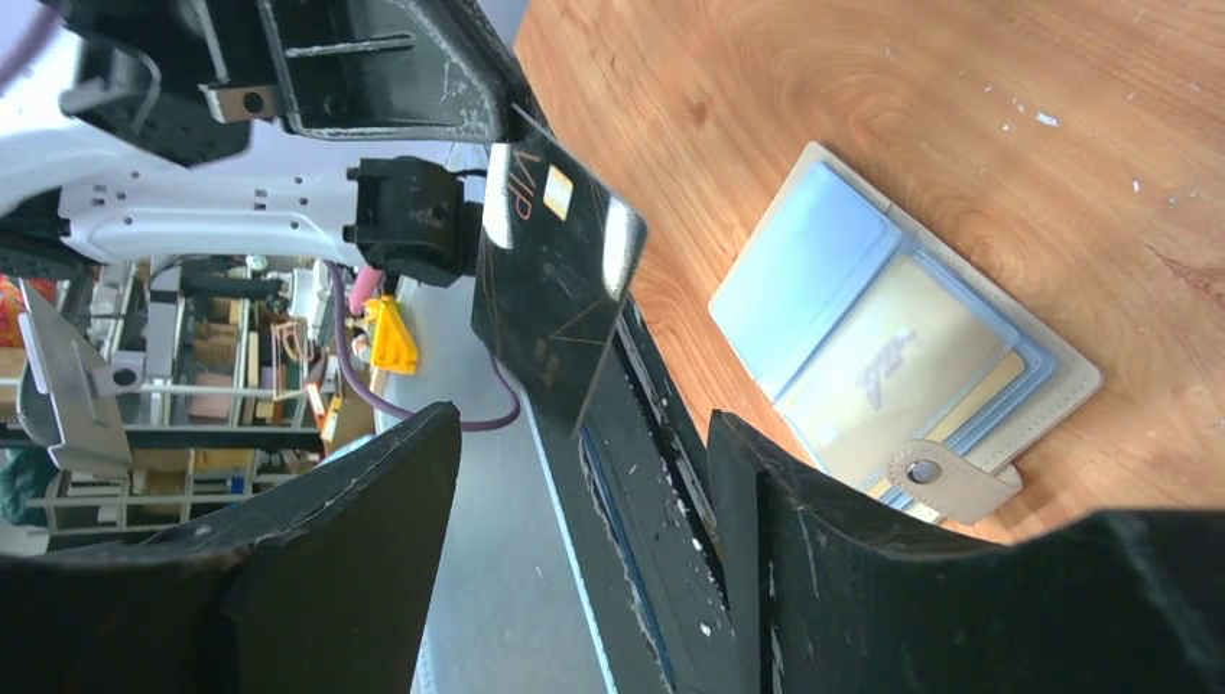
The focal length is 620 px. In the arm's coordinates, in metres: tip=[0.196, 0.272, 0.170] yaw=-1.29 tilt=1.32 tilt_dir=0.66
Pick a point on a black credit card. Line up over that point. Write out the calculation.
Black credit card: at (564, 237)
Where the gripper would land: (924, 442)
Error right in the image: about 0.007 m, ignoring height (the point only appears left of the landing spot because of the viewpoint)
Error up in the image: about 0.042 m
Image right, in the arm's axes = (cos(yaw), sin(yaw)) = (cos(-1.29), sin(-1.29)) = (0.277, -0.961)
Image up, in the arm's axes = (-sin(yaw), cos(yaw)) = (0.961, 0.277)
Move = error right * image right + error up * image up = 0.007 * (0.277, -0.961) + 0.042 * (0.961, 0.277) = (0.042, 0.005) m
Target = tip + move = (0.196, 0.272) + (0.042, 0.005) = (0.238, 0.277) m
Length of the move = sqrt(0.042^2 + 0.005^2) = 0.042 m
Lined up to begin with (within 0.02 m)? 0.042 >= 0.02, so no
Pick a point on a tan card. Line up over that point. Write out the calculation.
Tan card: at (907, 350)
Where the gripper would land: (924, 442)
Error right in the image: about -0.001 m
Error up in the image: about 0.035 m
Image right, in the arm's axes = (cos(yaw), sin(yaw)) = (cos(-1.29), sin(-1.29)) = (0.277, -0.961)
Image up, in the arm's axes = (-sin(yaw), cos(yaw)) = (0.961, 0.277)
Move = error right * image right + error up * image up = -0.001 * (0.277, -0.961) + 0.035 * (0.961, 0.277) = (0.033, 0.011) m
Target = tip + move = (0.196, 0.272) + (0.033, 0.011) = (0.229, 0.283) m
Length of the move = sqrt(0.033^2 + 0.011^2) = 0.035 m
Lined up to begin with (within 0.02 m)? 0.035 >= 0.02, so no
